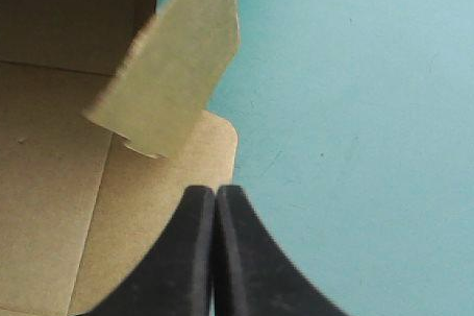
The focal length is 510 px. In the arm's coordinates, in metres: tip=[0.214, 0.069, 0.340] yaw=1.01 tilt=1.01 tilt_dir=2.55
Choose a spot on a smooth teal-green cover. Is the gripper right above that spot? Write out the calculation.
Smooth teal-green cover: pixel (377, 121)
Going straight down, the gripper lands: below the picture
Gap right in the picture ≈ 0.162 m
Gap up in the picture ≈ 0.208 m
Picture right, in the arm's axes = (cos(yaw), sin(yaw)) = (cos(1.01), sin(1.01)) = (0.532, 0.847)
Picture up, in the arm's axes = (-sin(yaw), cos(yaw)) = (-0.847, 0.532)
Move = gap right * picture right + gap up * picture up = 0.162 * (0.532, 0.847) + 0.208 * (-0.847, 0.532) = (-0.090, 0.248) m
Target = tip + move = (0.214, 0.069) + (-0.090, 0.248) = (0.124, 0.317) m
Distance to move = sqrt((-0.090)^2 + 0.248^2) = 0.264 m
Lined up (within 0.02 m)? 0.264 >= 0.02, so no
